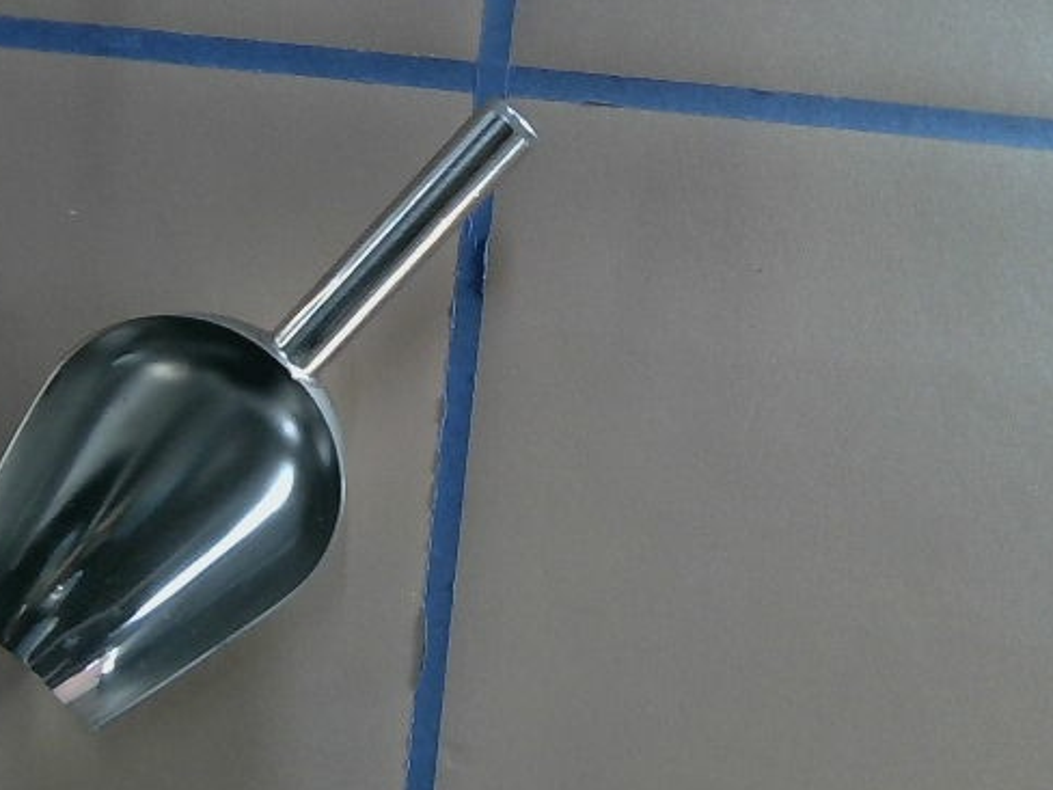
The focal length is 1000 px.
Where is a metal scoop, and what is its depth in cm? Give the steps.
Location: (158, 504)
Endpoints: (22, 659), (499, 104)
Apparent span = sqrt((499 - 22)**2 + (659 - 104)**2) = 732 px
True span ~ 23.3 cm
Distance = focal length * true span / apparent span = 1000 * 23.3 / 732 = 31.8 cm
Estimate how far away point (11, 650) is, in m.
0.330
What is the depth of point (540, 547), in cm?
34.2
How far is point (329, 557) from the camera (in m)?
0.341
